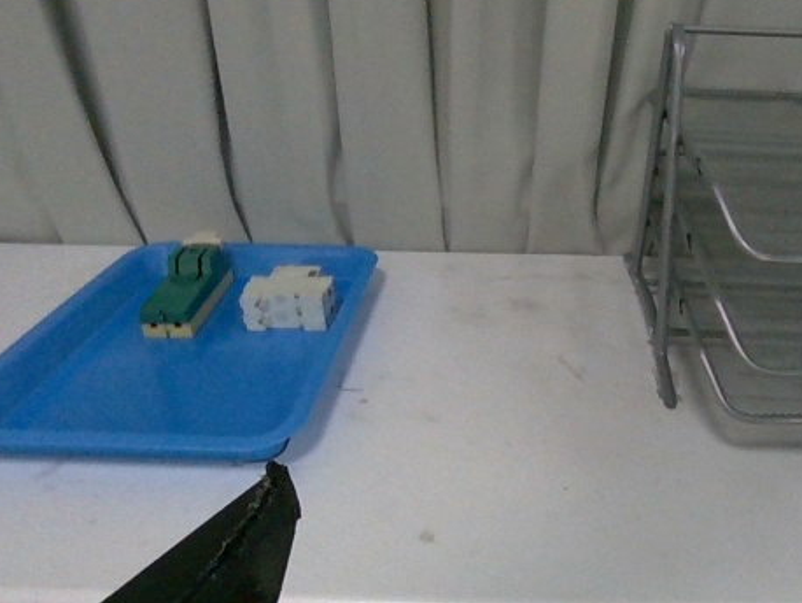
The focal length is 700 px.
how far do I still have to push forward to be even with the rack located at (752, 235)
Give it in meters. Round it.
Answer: 0.31
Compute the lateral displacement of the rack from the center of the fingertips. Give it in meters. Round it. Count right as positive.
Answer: +0.14
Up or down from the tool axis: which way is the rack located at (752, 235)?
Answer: down
